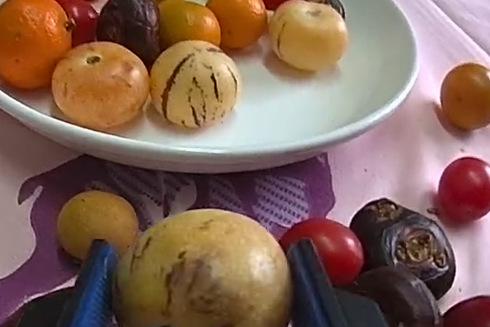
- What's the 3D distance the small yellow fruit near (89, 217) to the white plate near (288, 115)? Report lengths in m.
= 0.116
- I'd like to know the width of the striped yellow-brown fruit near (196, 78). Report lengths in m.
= 0.039
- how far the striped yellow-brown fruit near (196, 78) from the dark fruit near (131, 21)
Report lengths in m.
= 0.047
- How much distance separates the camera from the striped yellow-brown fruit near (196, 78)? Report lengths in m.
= 0.215
